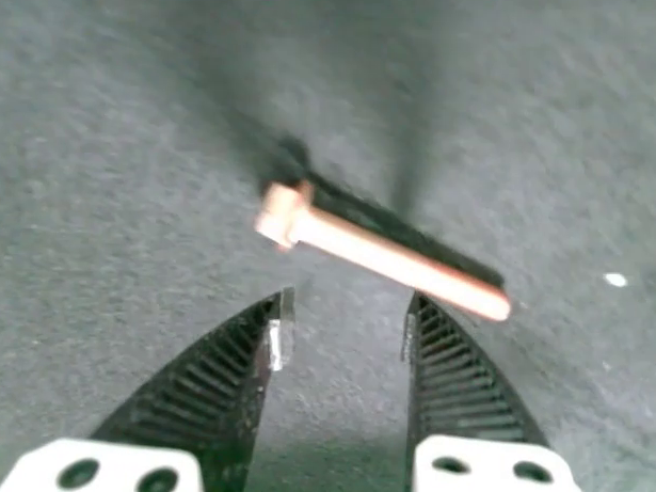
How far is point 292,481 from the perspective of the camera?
0.197 m

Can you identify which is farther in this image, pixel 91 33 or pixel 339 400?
pixel 339 400

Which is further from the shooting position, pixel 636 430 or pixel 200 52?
pixel 636 430

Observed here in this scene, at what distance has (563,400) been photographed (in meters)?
0.164

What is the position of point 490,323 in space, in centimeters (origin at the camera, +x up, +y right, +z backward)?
(-2.5, 5.2, -15.3)

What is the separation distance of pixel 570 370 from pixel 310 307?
8.8 centimetres

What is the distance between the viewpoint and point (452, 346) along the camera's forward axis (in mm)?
108

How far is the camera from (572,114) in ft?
0.394

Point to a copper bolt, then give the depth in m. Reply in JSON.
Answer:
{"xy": [382, 254], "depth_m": 0.139}

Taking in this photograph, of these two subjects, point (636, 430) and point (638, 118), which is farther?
point (636, 430)

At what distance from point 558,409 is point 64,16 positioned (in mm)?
190

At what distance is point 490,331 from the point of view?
6.07 inches

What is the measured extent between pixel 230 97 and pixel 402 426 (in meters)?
0.128

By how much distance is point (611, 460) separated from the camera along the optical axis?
6.87 inches

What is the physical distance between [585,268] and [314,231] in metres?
0.079

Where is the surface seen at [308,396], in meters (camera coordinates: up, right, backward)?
(-0.054, -0.007, -0.173)

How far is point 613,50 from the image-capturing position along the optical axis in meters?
0.113

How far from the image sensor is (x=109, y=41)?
0.406ft
